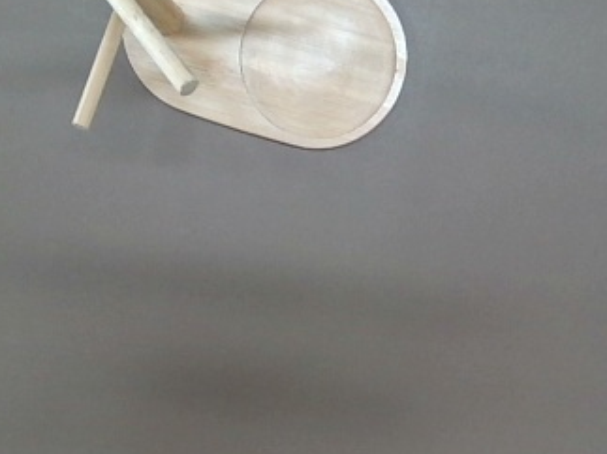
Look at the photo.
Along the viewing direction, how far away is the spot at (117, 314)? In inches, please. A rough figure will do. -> 23in
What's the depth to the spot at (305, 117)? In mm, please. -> 568mm
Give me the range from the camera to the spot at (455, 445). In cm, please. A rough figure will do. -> 62cm
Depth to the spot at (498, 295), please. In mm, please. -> 597mm
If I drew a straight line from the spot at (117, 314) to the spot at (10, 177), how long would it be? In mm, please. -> 136mm
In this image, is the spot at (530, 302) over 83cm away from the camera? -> no
